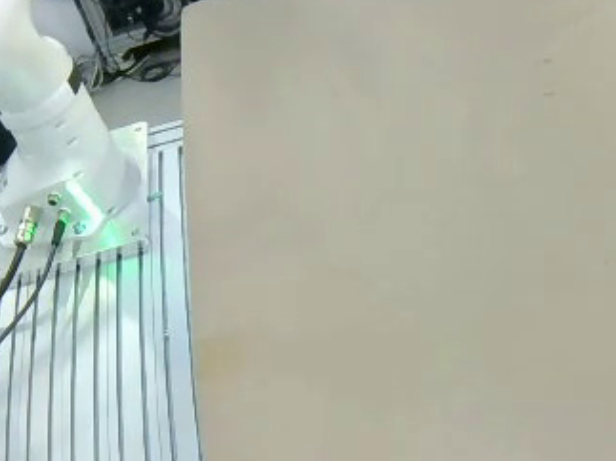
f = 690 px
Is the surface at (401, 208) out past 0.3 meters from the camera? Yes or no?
Yes.
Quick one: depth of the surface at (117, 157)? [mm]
897 millimeters.
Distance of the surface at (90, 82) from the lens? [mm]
2421 millimeters.
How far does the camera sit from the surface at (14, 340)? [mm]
817 millimeters.
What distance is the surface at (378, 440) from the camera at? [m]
0.504 meters.
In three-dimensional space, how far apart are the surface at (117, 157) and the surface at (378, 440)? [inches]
22.2 inches.
